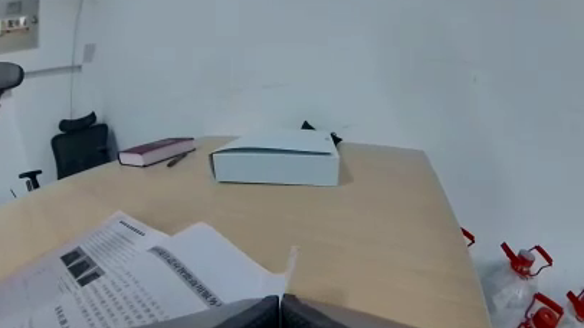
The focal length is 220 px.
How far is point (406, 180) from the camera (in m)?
0.41
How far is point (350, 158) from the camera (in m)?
0.56
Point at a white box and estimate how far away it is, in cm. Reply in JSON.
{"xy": [292, 156], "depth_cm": 38.1}
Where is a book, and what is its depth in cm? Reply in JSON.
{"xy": [148, 153], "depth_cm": 58.2}
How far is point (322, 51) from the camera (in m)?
0.69
